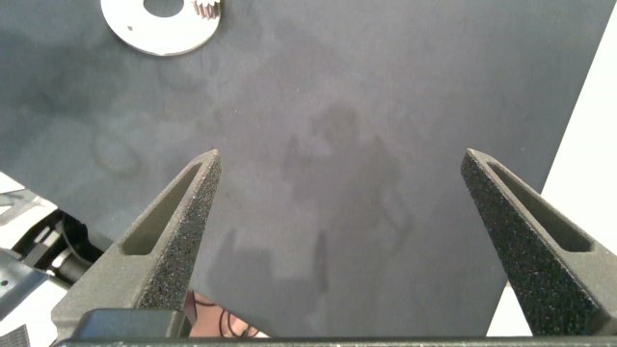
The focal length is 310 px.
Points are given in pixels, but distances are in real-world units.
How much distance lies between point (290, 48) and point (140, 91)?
19.2 centimetres

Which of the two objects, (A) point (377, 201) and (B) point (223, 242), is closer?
(B) point (223, 242)

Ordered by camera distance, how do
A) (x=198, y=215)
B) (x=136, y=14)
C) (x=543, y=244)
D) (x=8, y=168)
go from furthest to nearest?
(x=136, y=14)
(x=8, y=168)
(x=198, y=215)
(x=543, y=244)

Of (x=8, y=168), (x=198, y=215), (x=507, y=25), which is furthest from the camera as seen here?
(x=507, y=25)

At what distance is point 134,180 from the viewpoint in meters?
0.35

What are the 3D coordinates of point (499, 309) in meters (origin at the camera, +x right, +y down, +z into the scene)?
(0.242, 0.176, 0.402)

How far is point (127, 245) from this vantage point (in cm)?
8.0

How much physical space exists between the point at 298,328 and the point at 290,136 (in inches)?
8.85

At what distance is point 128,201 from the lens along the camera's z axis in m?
0.34

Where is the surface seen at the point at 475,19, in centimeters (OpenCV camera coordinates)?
(25.0, -23.7, 47.5)

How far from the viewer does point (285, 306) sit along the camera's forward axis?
0.35m

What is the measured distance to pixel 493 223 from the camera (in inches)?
4.08

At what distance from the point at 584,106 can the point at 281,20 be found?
1.585 feet

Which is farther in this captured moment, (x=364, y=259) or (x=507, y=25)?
(x=507, y=25)

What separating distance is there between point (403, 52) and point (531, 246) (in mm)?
412

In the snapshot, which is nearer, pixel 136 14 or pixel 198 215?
pixel 198 215

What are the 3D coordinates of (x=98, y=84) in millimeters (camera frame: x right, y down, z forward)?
(-248, -104, 360)

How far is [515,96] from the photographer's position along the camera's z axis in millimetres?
464

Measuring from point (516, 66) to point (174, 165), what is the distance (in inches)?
19.99

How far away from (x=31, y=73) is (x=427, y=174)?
48.6cm

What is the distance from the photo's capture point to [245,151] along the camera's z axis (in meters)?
0.38

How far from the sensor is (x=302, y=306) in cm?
35.7

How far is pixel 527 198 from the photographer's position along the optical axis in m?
0.10
